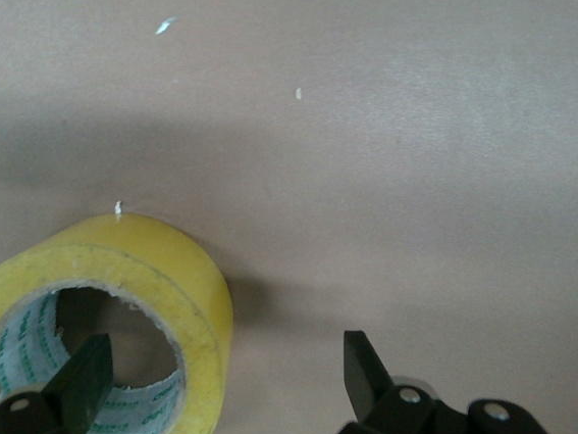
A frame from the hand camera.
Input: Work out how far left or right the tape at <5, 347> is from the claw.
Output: left by 3.6 in
